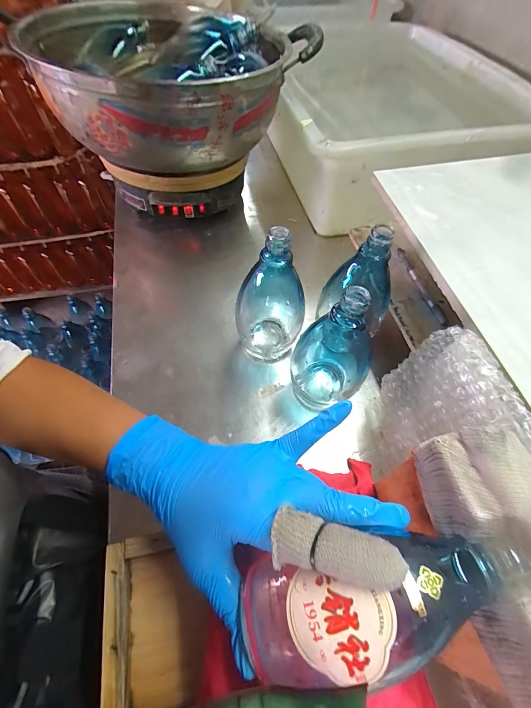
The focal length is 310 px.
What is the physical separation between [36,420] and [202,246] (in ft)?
1.222

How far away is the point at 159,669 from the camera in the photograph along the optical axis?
197mm

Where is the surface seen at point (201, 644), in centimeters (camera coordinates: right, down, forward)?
(-4.6, 20.9, 20.5)

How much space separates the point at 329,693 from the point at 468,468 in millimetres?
129

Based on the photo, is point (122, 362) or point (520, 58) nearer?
point (122, 362)

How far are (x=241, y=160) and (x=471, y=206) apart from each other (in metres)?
0.328

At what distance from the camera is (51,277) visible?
1.189 m

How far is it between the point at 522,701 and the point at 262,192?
27.84 inches

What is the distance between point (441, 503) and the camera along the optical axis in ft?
0.584

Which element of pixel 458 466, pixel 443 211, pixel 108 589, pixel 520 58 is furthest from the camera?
pixel 520 58

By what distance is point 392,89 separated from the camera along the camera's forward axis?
786mm

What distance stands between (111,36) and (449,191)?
2.050 feet

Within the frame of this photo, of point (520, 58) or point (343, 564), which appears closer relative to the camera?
point (343, 564)

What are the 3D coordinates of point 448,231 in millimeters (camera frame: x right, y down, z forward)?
(177, -116, 317)

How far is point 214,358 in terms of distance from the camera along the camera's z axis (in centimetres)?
37.0

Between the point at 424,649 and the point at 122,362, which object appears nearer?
the point at 424,649

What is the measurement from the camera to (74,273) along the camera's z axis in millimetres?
1195

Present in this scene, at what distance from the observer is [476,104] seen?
2.010ft

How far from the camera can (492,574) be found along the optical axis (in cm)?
14.6

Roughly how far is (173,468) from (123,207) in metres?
0.500

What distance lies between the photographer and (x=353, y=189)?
0.476m

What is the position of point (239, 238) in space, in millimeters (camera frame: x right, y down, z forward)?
(-43, -184, 531)

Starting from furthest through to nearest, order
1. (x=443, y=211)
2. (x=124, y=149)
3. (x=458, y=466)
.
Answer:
(x=124, y=149)
(x=443, y=211)
(x=458, y=466)
